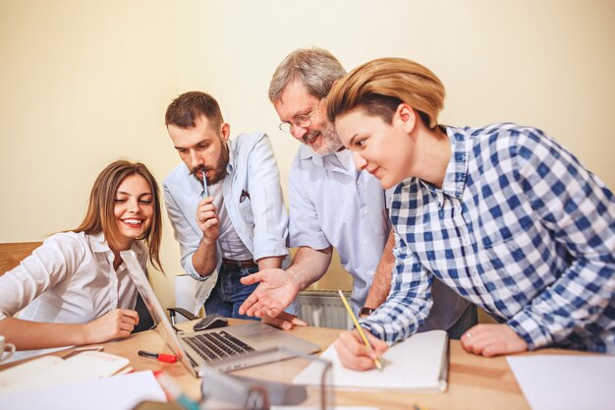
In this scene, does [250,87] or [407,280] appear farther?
[250,87]

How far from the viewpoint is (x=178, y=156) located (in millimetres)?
2752

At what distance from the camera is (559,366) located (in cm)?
78

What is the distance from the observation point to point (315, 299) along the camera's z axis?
217 cm

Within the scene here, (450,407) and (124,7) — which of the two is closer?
(450,407)

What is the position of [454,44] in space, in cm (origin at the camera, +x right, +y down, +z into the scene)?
(63, -68, 182)

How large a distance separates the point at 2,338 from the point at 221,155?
40.5 inches

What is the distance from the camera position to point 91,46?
223 cm

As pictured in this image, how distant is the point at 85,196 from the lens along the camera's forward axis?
7.00 ft

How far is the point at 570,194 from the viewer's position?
83 centimetres

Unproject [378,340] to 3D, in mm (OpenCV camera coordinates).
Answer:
(146, 278, 874)

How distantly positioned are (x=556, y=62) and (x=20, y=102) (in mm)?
2241

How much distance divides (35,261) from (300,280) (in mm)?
811

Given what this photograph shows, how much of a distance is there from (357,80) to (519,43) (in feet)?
3.52

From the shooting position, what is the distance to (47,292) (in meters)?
1.48

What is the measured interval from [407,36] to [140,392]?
1.78m

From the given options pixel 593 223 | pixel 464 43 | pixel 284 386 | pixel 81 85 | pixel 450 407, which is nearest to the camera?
pixel 284 386

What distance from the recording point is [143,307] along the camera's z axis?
1.67m

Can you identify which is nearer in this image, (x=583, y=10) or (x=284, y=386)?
(x=284, y=386)

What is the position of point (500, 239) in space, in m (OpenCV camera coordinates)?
(0.42, 0.07, 0.92)

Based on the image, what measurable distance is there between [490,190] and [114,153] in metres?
2.00

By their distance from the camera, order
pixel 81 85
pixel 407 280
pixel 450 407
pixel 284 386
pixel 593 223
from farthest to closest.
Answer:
pixel 81 85 > pixel 407 280 > pixel 593 223 > pixel 450 407 > pixel 284 386

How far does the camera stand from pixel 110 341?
116cm
